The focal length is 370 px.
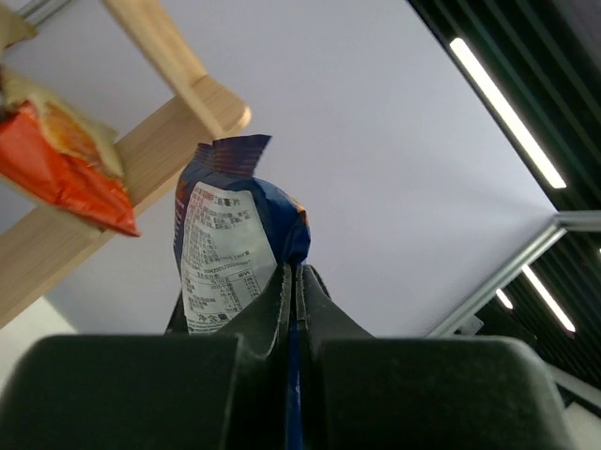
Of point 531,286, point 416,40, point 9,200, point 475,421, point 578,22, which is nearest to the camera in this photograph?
point 475,421

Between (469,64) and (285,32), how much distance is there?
6.601 feet

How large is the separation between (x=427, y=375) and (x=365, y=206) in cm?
77.3

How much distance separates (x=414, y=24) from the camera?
0.788m

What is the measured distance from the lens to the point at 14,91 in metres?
0.403

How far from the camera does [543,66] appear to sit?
1.962 meters

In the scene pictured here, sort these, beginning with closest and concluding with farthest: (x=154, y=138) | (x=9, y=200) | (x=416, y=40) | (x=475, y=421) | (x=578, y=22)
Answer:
(x=475, y=421)
(x=154, y=138)
(x=9, y=200)
(x=416, y=40)
(x=578, y=22)

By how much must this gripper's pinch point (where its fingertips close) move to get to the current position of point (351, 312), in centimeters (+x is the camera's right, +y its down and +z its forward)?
(11.1, 16.5, 65.2)

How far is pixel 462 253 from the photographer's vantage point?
829mm

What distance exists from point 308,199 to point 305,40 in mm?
332

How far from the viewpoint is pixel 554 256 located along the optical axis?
317.7cm

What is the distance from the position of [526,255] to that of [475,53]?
6.241 ft

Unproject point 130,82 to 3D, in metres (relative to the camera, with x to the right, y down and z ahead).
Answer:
(-0.341, -0.293, 0.724)

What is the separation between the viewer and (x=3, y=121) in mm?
361

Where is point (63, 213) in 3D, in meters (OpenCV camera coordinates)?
(-0.279, -0.018, 0.424)

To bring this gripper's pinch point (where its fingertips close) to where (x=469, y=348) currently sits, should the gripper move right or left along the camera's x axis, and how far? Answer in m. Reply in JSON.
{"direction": "right", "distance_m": 0.017}

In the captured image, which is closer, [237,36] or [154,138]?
[154,138]

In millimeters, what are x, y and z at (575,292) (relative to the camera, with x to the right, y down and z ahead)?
(2512, 594, 3327)

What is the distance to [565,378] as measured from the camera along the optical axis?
171.52 inches

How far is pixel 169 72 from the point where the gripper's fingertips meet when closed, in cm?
37.0

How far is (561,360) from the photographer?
4300mm

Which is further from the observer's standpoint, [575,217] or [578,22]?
[578,22]

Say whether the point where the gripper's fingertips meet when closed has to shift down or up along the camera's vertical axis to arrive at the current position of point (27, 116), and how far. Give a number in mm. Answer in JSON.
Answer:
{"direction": "up", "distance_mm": 135}

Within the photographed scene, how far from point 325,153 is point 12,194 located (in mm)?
623

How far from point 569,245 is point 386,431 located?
3640mm

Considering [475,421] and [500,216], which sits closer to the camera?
[475,421]

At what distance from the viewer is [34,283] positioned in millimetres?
484
